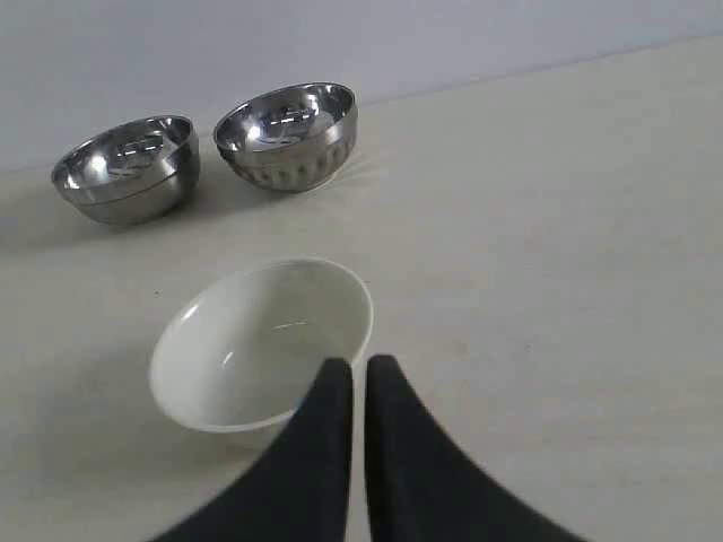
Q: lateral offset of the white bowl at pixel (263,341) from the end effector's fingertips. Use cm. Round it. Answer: 6 cm to the left, more or less.
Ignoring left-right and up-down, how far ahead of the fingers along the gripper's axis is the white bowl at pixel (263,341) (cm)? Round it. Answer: 22 cm more.
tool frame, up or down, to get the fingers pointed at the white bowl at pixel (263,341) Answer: You'd move down.
